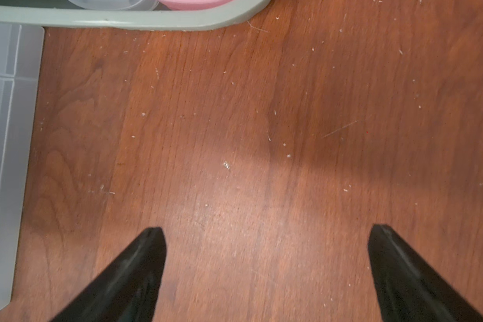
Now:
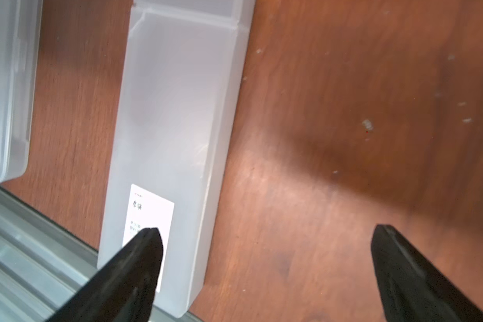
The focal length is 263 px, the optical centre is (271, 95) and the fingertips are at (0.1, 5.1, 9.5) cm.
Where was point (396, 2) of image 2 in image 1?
[238, 76]
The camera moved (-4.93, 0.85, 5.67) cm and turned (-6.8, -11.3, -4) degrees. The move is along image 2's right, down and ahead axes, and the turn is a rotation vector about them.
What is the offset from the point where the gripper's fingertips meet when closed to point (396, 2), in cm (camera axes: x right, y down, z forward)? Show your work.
In image 1: (238, 76)
Lens distortion: small
Without the rotation = (238, 76) rotated by (6.8, 11.3, 4) degrees = (293, 44)
Parallax in x = 293 - 396 = -103 px
Pixels from centre = 293 - 271 = 22 px
Depth = (focal length * move right - pixels from centre * move ahead) / parallax = (263 * (-4.93) - 22 * 5.67) / (-103) = (-1296.59 - 124.74) / (-103) = -1421.33 / (-103) = 13.8 cm
Right of the camera: about 6.6 cm
Down from the camera: about -4.6 cm
From the fingertips = (right, down, depth) - fingertips = (6.6, -4.6, 13.8) - (0.1, 5.1, 9.5) = (6.5, -9.7, 4.3) cm
If I closed now, would that point be between the fingertips? no
